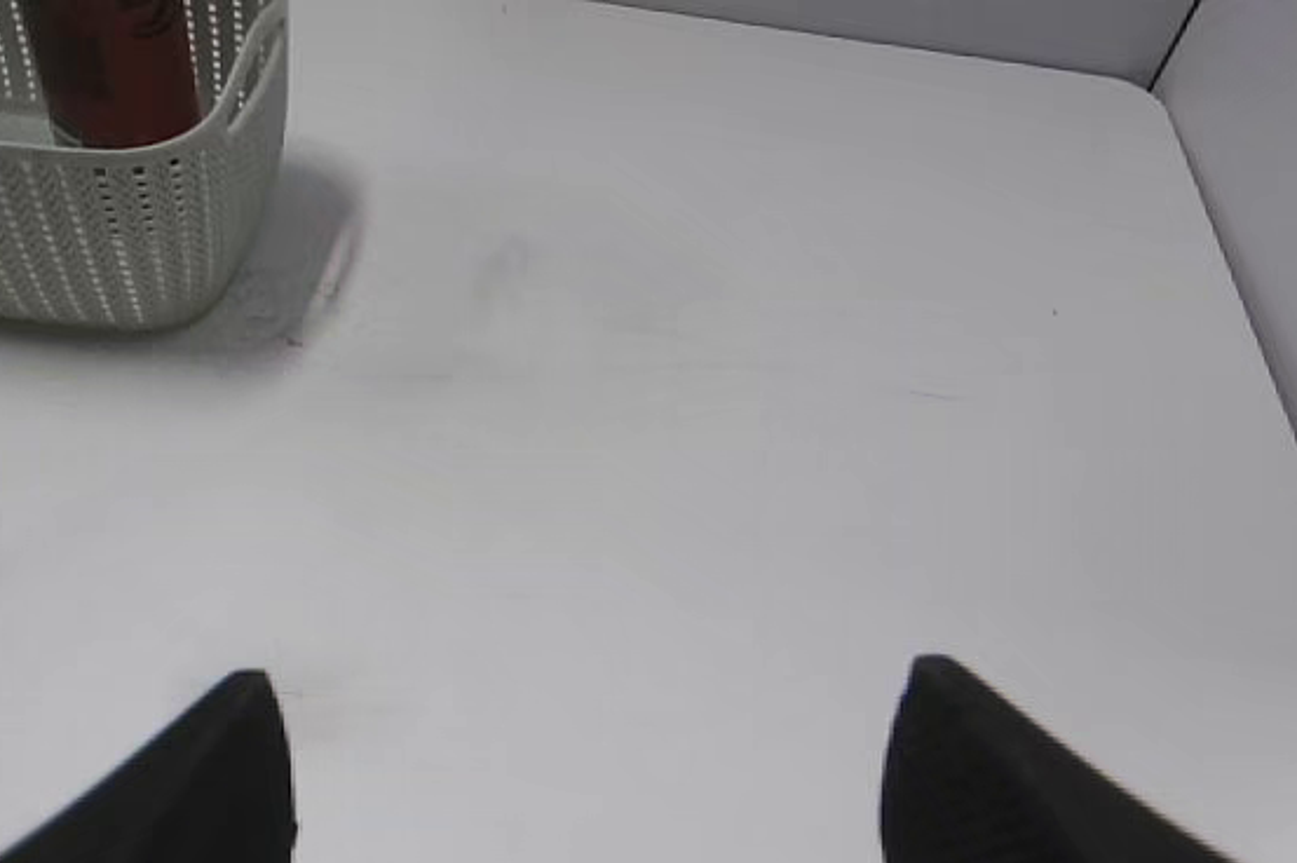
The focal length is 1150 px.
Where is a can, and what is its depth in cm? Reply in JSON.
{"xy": [118, 66], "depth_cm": 39.7}
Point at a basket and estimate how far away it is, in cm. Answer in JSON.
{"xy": [73, 221], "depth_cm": 38.8}
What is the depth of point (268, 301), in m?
0.465
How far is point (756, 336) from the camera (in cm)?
47.4
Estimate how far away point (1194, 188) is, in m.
0.566
